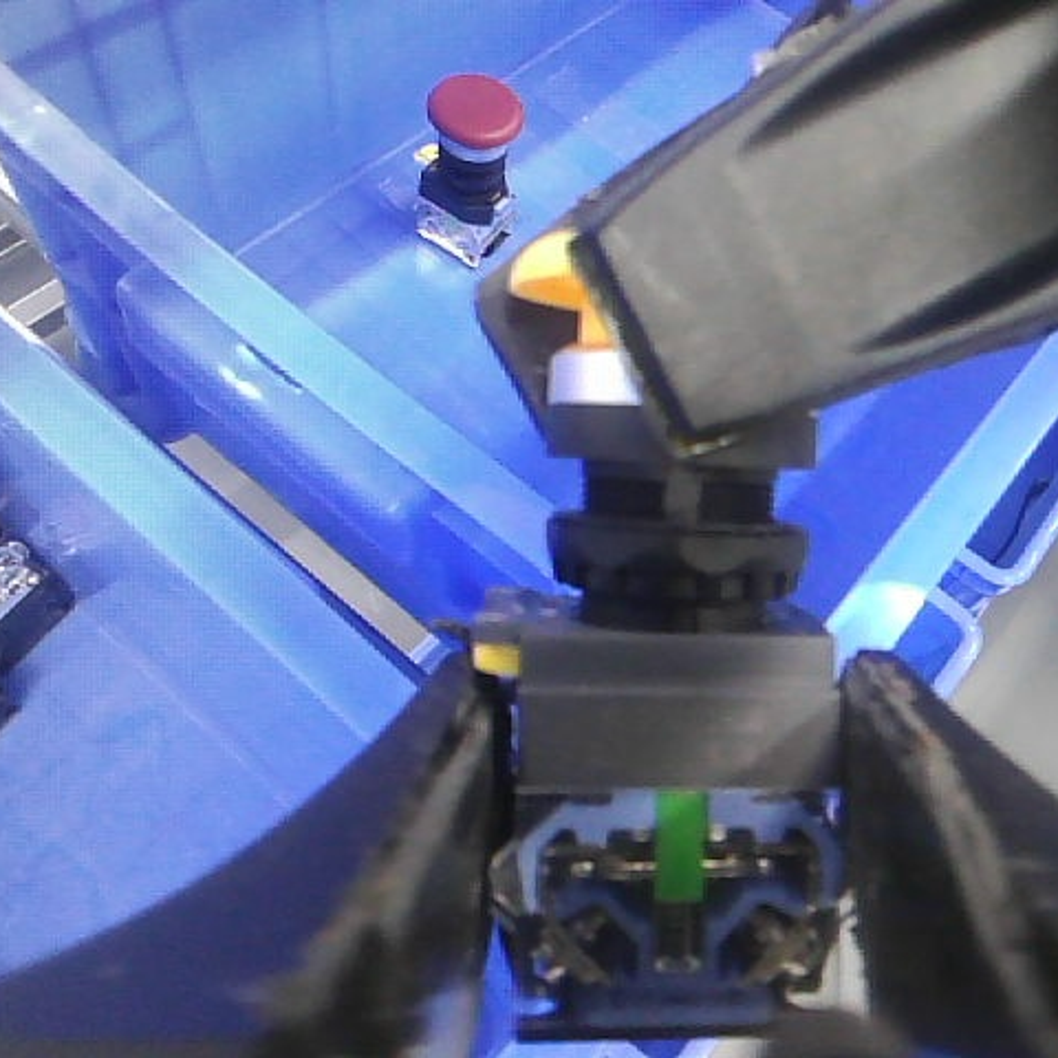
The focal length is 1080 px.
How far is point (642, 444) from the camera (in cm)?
10.9
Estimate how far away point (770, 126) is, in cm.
9.1
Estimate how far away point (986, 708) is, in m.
1.373
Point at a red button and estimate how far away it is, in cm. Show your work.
Pixel: (472, 109)
Endpoints: (428, 111), (523, 111)
Size in the image = 523 − 428 = 95 px
Actual size ≈ 3.7 cm
Depth = focal length × actual size ÷ size in the image = 1080 × 3.7 ÷ 95 = 42.1 cm
